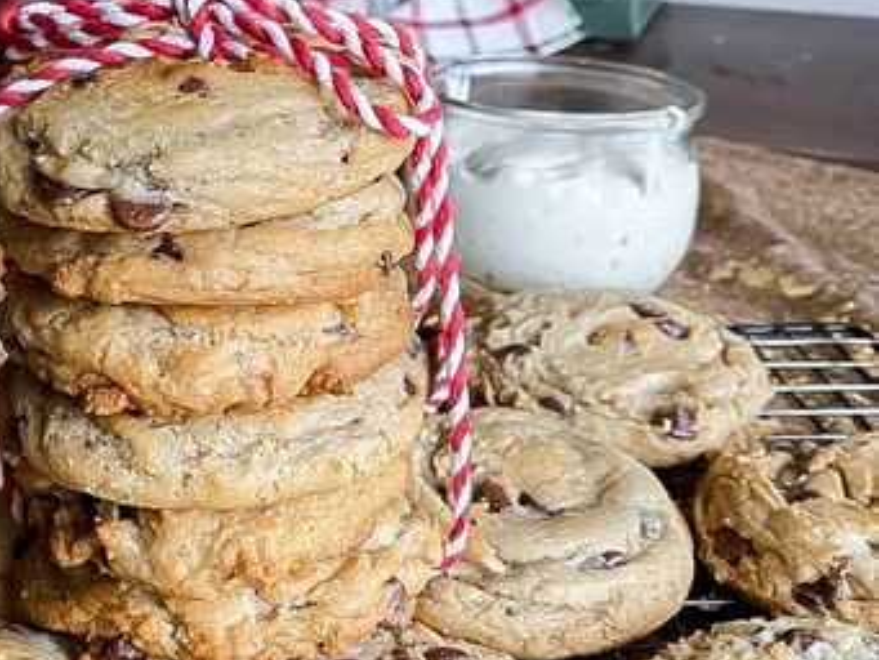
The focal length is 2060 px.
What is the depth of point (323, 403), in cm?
49.3
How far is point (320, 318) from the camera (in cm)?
48.5
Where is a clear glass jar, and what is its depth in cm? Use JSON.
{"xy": [570, 171], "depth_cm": 67.5}
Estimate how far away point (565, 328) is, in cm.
62.6
